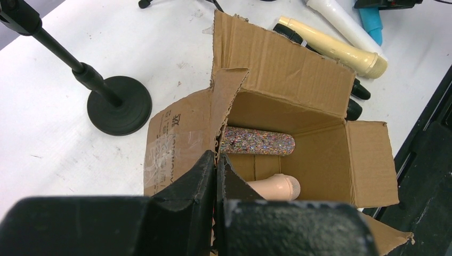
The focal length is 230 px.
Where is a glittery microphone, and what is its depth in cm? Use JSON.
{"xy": [243, 141], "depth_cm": 33.0}
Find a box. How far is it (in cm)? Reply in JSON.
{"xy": [278, 90], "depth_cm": 24.4}
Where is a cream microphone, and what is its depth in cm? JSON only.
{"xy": [368, 63], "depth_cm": 44.7}
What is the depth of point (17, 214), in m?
0.032
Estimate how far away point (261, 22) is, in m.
0.486
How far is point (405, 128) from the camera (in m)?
0.473
